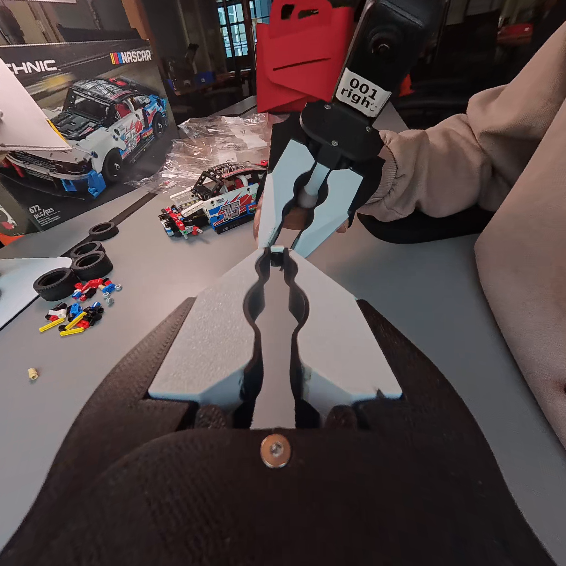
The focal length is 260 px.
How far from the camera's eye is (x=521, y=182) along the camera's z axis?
9.39 inches

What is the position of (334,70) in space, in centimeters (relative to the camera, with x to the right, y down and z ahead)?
(16.7, -69.6, 82.5)

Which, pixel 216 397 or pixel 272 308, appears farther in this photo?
pixel 272 308

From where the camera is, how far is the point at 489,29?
2.998m

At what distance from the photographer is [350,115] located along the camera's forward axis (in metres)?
0.218

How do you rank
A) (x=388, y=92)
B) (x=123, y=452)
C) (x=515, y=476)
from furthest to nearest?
1. (x=388, y=92)
2. (x=515, y=476)
3. (x=123, y=452)

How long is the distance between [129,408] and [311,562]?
0.154ft

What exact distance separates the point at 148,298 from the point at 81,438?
0.912 feet

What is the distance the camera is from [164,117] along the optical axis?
600 mm

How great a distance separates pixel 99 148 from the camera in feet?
1.669

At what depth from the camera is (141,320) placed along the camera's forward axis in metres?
0.281

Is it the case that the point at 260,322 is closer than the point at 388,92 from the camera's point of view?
No

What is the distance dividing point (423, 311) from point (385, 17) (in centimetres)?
22.5

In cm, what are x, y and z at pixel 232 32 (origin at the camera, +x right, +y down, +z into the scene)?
(-89.0, -443.5, 438.4)

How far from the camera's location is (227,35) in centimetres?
437.8

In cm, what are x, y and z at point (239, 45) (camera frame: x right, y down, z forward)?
(-78.6, -427.1, 447.6)

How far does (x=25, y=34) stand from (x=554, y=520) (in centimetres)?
92.5

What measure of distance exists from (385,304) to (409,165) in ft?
0.548

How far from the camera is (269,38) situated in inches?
31.32

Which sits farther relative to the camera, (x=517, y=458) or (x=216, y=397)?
(x=517, y=458)

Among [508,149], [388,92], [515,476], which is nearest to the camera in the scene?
[515,476]

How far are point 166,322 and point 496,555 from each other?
0.288 feet

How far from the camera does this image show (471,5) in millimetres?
3660
